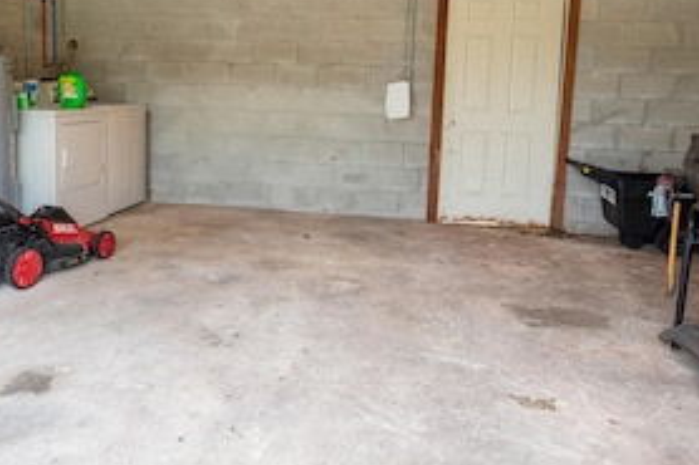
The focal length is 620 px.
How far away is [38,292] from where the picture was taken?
312 centimetres

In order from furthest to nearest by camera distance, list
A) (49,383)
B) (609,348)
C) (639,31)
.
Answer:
(639,31) → (609,348) → (49,383)

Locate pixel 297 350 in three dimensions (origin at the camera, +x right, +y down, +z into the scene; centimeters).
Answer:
(-24, 47, 270)

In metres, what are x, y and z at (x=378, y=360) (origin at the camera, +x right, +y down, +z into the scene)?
(0.10, 0.50, 2.66)

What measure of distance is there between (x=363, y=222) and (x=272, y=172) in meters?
0.91

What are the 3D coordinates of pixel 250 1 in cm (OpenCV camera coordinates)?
(-85, -195, 486)

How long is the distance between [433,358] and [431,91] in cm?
273

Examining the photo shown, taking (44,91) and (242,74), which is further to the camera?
(242,74)

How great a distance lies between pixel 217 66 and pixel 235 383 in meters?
3.38

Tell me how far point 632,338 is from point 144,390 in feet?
7.12

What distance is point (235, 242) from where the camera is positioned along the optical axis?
4.24 metres

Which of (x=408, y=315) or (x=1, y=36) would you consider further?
(x=1, y=36)

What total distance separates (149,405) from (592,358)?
5.99 ft

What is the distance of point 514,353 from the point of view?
9.28 ft

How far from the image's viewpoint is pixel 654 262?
4.31 metres

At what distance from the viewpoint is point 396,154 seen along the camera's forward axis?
16.6 ft

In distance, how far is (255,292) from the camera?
332cm

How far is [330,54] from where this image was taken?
491 cm

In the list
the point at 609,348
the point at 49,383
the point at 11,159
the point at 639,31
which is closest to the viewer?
the point at 49,383

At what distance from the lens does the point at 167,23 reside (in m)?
4.97

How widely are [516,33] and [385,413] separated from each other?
3.46 m

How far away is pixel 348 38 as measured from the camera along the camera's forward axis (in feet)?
15.9

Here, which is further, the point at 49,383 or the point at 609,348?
the point at 609,348
